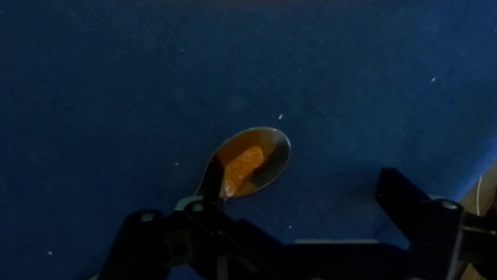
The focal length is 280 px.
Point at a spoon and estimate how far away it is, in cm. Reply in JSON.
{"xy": [249, 160], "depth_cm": 16.4}
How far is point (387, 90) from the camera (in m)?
0.163
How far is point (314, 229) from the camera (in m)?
0.171
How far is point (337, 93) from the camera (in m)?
0.163
